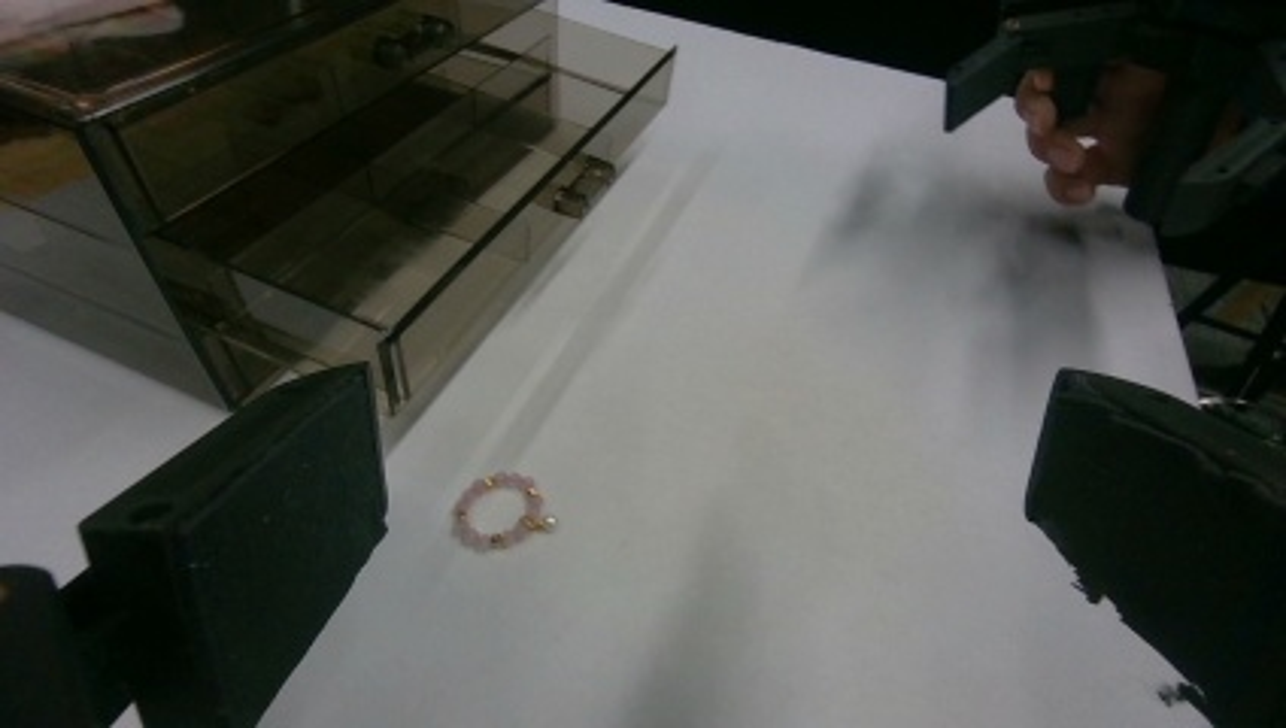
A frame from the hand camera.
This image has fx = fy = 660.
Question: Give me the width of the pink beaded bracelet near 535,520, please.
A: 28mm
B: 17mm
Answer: A

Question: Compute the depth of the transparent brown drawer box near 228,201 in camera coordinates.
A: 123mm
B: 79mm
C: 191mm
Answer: C

